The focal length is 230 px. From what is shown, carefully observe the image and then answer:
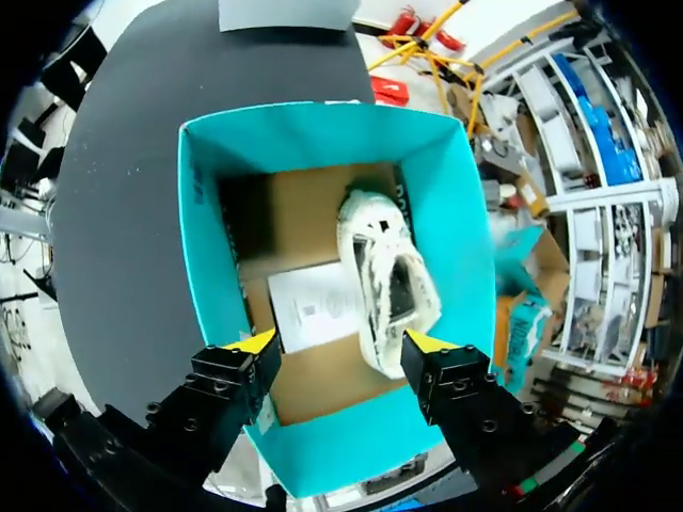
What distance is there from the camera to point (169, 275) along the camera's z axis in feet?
0.791

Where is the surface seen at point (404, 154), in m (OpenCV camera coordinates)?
(0.091, -0.147, 0.301)

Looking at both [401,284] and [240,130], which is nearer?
[240,130]

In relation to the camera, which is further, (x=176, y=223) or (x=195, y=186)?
(x=176, y=223)

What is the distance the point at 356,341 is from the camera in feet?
1.066

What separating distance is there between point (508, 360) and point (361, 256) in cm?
121.5

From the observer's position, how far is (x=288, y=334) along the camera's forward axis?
0.295 meters

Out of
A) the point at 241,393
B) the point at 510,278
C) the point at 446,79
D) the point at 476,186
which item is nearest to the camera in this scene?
the point at 241,393

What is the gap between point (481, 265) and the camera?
22.5 centimetres

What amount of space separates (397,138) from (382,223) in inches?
4.25

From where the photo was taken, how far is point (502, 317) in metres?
0.929

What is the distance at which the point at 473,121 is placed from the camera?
133.1cm

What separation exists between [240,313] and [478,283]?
27.4 centimetres

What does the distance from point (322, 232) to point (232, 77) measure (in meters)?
0.323

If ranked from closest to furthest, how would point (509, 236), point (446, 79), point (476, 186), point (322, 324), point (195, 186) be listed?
point (195, 186), point (476, 186), point (322, 324), point (509, 236), point (446, 79)

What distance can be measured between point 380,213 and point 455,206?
9.4cm

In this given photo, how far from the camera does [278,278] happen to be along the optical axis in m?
0.291

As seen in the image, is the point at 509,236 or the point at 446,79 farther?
the point at 446,79

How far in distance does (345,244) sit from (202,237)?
0.178m

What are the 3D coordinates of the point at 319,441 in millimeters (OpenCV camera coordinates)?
(-34, 274, 244)

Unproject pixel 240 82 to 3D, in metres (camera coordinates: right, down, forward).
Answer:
(-0.173, -0.289, 0.269)

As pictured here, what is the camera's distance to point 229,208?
0.269m

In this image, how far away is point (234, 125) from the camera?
14.7 centimetres
